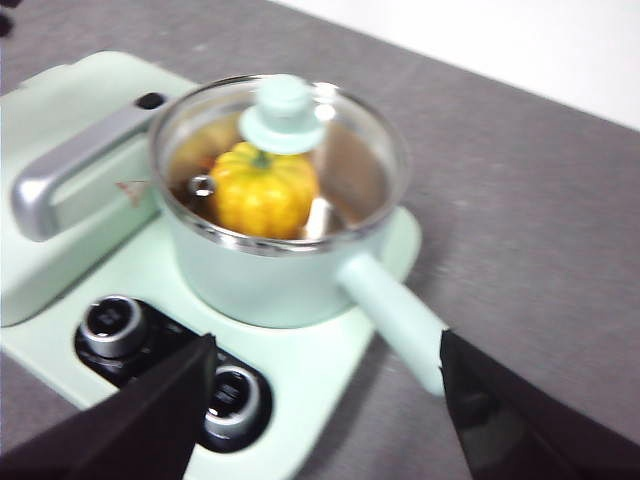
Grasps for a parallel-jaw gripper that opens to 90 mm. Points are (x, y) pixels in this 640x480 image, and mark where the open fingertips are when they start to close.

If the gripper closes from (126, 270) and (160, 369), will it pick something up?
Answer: No

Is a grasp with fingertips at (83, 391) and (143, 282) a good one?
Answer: No

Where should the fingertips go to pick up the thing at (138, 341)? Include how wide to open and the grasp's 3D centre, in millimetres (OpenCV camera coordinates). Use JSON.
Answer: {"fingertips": [[102, 283], [144, 383]], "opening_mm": 79, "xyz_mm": [-128, 57, 281]}

